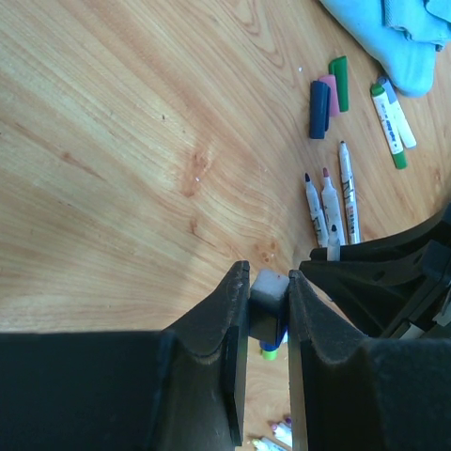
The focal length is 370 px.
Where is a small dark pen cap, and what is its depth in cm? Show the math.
Pixel: (318, 110)
Opposite edges: (318, 138), (320, 82)
Span in the image = sqrt((320 - 318)^2 + (138 - 82)^2) = 56 px
Real span: about 4.0 cm
Depth = focal length * real span / span in the image = 370 * 4.0 / 56 = 26.4 cm
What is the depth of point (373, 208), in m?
0.403
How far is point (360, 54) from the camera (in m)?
0.323
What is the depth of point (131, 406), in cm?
3.1
